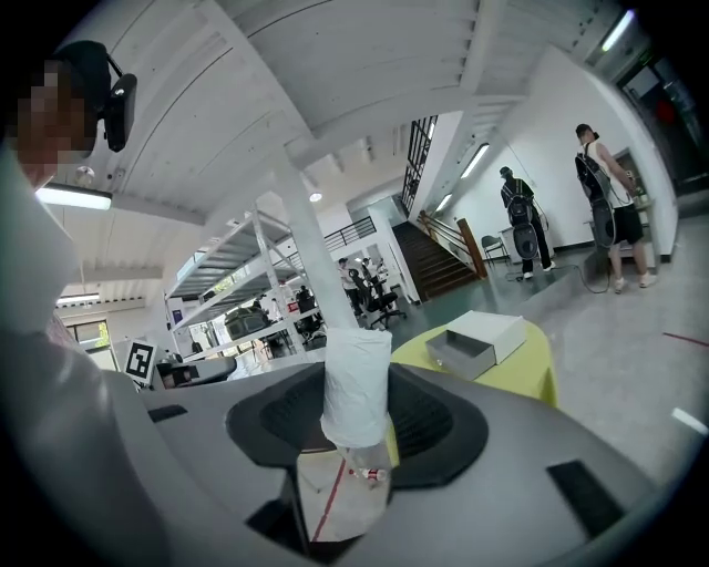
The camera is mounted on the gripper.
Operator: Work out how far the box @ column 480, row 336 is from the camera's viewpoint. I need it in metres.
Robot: Approx. 0.430 metres.
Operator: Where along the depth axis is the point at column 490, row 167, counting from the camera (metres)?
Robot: Approx. 2.699 metres.
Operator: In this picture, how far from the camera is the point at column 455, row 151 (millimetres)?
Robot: Approx. 2338 millimetres.
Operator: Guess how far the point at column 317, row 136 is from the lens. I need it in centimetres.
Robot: Approx. 147.3 centimetres.
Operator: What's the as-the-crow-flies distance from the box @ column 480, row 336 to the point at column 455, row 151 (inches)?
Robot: Approx. 138.2 inches.
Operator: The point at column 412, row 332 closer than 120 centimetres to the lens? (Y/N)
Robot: N.
